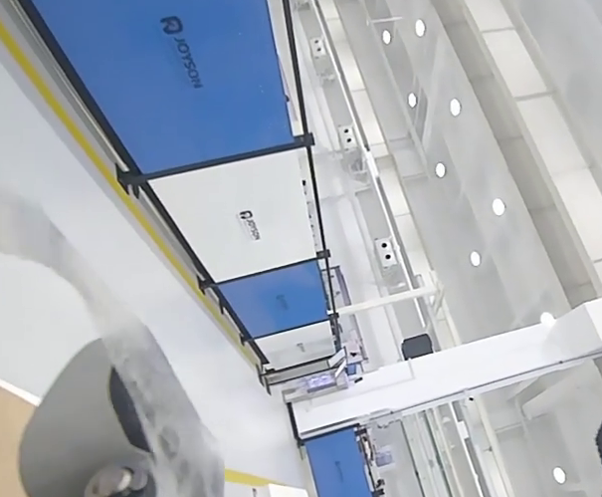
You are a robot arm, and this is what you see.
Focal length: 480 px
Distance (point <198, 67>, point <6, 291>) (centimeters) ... 141.4
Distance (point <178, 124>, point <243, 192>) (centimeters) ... 67.1
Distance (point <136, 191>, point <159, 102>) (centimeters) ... 66.7
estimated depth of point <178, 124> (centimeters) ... 285.3
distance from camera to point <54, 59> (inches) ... 97.5
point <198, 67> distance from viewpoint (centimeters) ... 258.3
